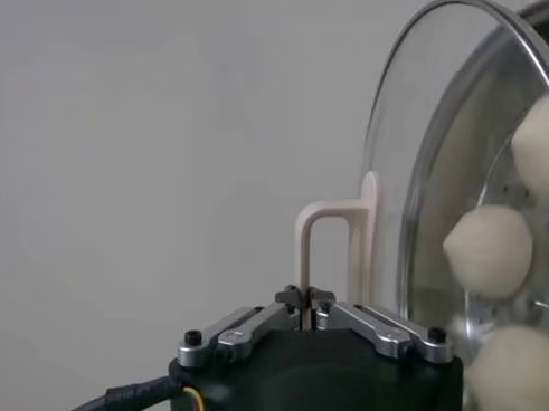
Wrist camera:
1. Give me the depth of the spot at pixel <355, 64>.
Seen from the camera, the spot at pixel <355, 64> lies at a depth of 510 millimeters.
2. the depth at the spot at pixel <207, 39>?
The spot at pixel <207, 39> sits 523 millimeters from the camera.
3. Could you estimate how far the spot at pixel <64, 274> is from the camera?
The spot at pixel <64, 274> has a depth from the camera of 567 millimeters.
4. For the log: distance between the spot at pixel <355, 64> and the spot at pixel <256, 255>?
The segment joining the spot at pixel <355, 64> and the spot at pixel <256, 255> has a length of 308 millimeters.
